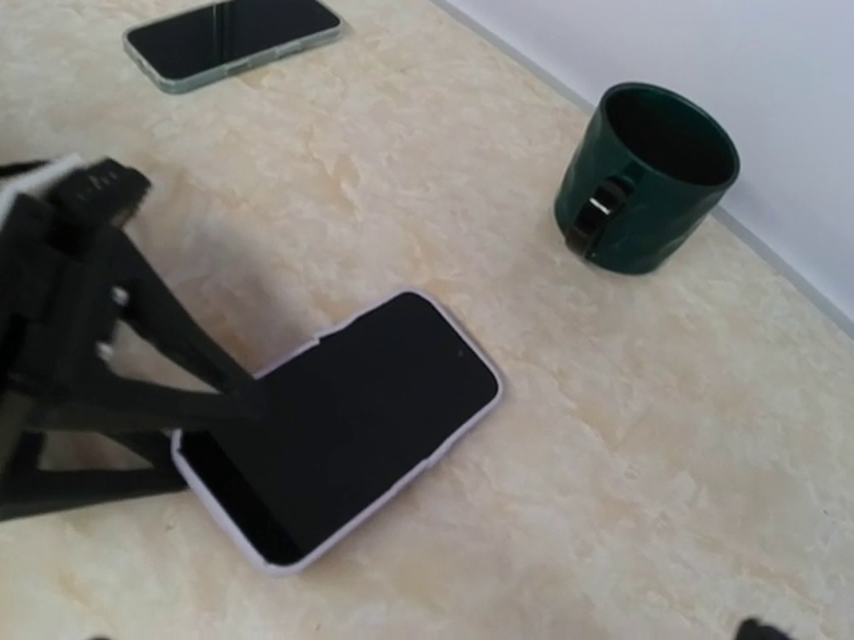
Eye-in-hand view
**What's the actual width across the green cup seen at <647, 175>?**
Measured across, the green cup seen at <647, 175> comes to 83mm.

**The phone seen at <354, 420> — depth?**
From where the picture was taken, the phone seen at <354, 420> is about 302mm away.

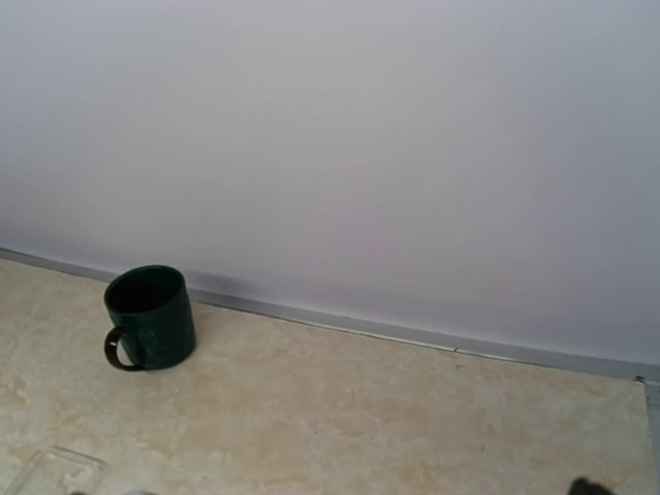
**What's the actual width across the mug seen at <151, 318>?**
Measured across, the mug seen at <151, 318> comes to 87mm.

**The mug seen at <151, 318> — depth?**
From where the picture was taken, the mug seen at <151, 318> is about 513mm away.

